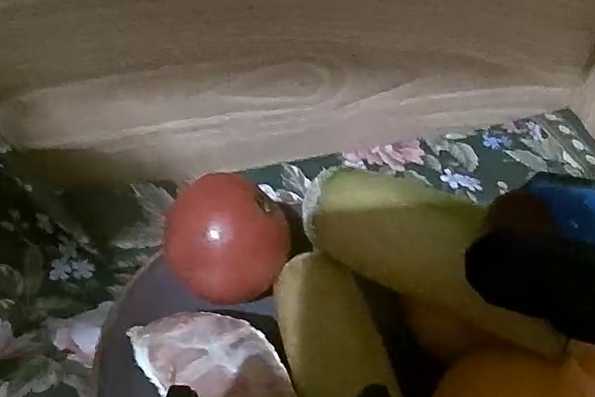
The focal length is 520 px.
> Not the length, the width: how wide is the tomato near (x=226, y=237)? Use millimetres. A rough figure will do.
47 millimetres
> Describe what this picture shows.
A dark plate or bowl holds a tomato, long pale green pieces that look like vegetables, something orange and a pinkish piece with a pale edge, all on a dark floral cloth beside a wood-grain surface.
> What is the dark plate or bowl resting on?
It is resting on a dark cloth with a floral pattern.
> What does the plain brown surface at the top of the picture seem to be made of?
It seems to be made of wood, or something with a wood-grain finish.
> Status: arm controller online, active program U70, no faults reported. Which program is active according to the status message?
Program U70.
